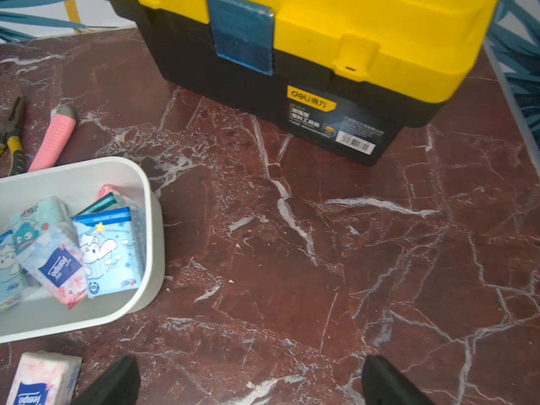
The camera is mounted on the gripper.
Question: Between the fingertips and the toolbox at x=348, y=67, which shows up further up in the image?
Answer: the toolbox at x=348, y=67

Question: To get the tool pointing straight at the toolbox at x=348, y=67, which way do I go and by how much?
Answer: right by 7.8 cm, up by 9.8 cm

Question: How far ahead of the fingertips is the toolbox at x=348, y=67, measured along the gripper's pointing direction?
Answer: 17.6 cm

